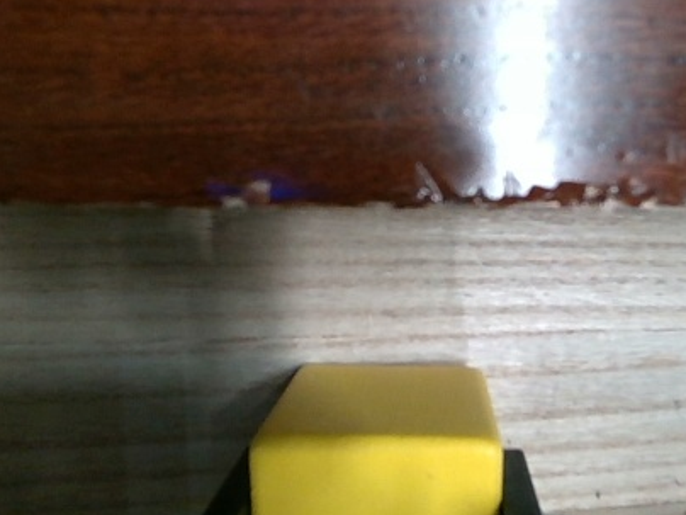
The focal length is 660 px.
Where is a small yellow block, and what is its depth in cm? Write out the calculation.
Location: (377, 459)
Edges: (253, 508), (498, 508)
Size in the image = 498 - 253 = 245 px
Real size ≈ 4.7 cm
Distance from the camera = focal length × real size / size in the image = 660 × 4.7 / 245 = 12.7 cm
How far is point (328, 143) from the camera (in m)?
0.081
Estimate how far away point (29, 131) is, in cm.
7.6
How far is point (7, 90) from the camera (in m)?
0.075
